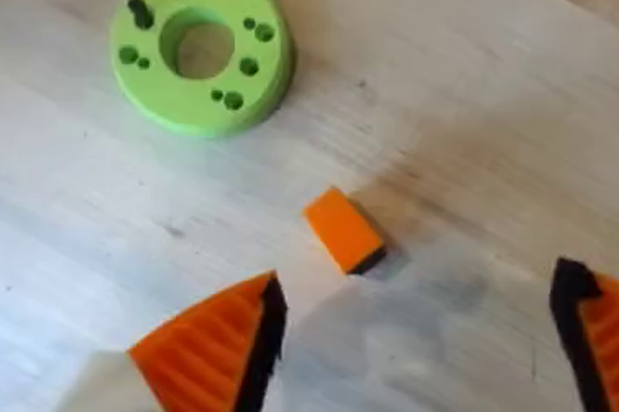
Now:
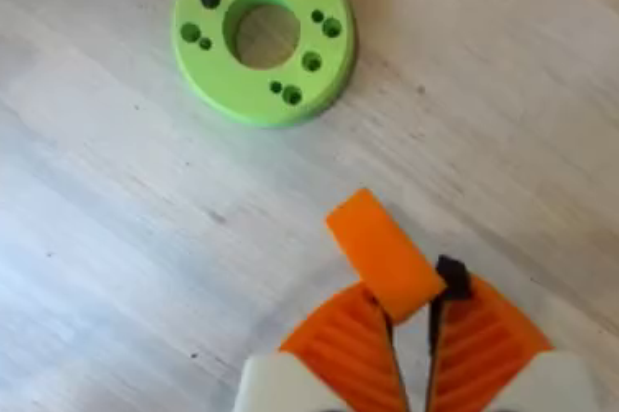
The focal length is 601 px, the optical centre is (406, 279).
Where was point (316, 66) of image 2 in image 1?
[254, 71]
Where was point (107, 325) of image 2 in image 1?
[72, 353]
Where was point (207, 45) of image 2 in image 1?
[146, 64]
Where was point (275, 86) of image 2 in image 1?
[215, 94]
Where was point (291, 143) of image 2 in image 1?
[240, 150]
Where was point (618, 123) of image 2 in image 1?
[561, 93]
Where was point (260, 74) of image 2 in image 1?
[200, 85]
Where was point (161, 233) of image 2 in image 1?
[119, 254]
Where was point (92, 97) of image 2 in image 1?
[41, 130]
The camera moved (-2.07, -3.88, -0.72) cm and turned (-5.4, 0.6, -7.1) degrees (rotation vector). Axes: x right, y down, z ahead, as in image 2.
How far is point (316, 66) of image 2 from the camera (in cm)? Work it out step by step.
Match in image 1: (254, 71)
Lens distortion: small
Without the rotation = (254, 71) rotated by (5.4, -0.6, 7.1) degrees = (273, -14)
Disparity in y = -14 - 66 = -80 px
Pixels from centre = -14 - 279 = -293 px
Depth = (focal length * move down - pixels from centre * move ahead) / disparity = (601 * (-3.88) - (-293) * (-0.72)) / (-80) = (-2331.88 - 210.96) / (-80) = -2542.84 / (-80) = 31.8 cm
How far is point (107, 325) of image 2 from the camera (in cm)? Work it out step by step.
Match in image 1: (72, 353)
Lens distortion: small
Without the rotation = (72, 353) rotated by (5.4, -0.6, 7.1) degrees = (62, 254)
Disparity in y = 254 - 325 = -71 px
Pixels from centre = 254 - 279 = -25 px
Depth = (focal length * move down - pixels from centre * move ahead) / disparity = (601 * (-3.88) - (-25) * (-0.72)) / (-71) = (-2331.88 - 18) / (-71) = -2349.88 / (-71) = 33.1 cm
